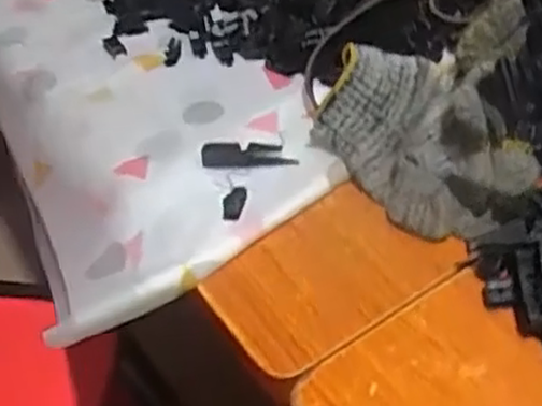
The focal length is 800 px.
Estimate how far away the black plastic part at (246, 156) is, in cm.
55.9
